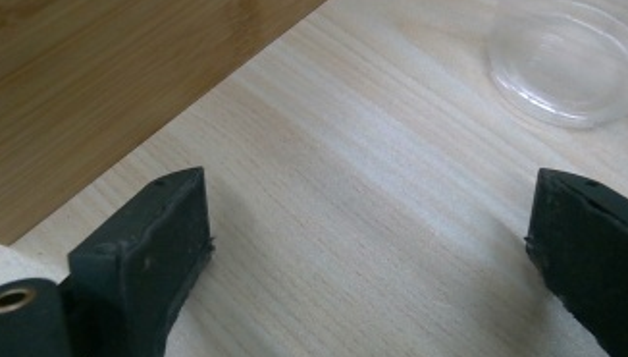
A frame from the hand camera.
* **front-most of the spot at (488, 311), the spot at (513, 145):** spot at (488, 311)
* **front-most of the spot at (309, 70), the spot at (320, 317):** spot at (320, 317)
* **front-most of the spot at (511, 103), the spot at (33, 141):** spot at (33, 141)
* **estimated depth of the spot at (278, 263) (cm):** 10
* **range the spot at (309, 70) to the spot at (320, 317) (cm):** 7
